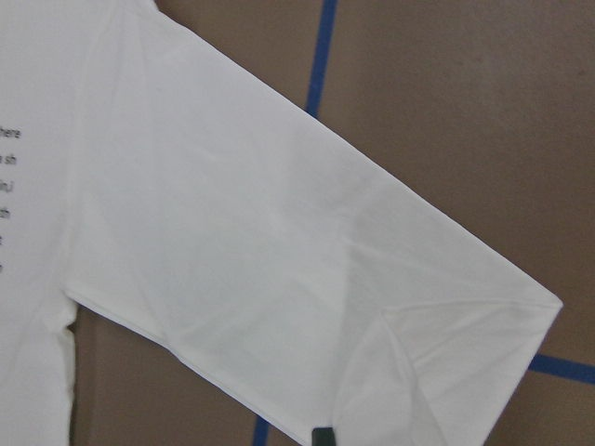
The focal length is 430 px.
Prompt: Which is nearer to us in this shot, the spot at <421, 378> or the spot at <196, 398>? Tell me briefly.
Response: The spot at <421, 378> is closer.

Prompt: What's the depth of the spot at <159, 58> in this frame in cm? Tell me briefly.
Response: It's roughly 31.3 cm from the lens.

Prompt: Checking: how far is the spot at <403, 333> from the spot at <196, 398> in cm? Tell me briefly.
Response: 15.9 cm or so.

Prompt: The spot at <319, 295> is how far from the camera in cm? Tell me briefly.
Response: 28.0 cm.

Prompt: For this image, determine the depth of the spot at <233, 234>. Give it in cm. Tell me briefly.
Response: Roughly 29.7 cm from the viewpoint.

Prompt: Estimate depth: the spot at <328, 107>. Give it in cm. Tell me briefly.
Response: That's 28.6 cm.

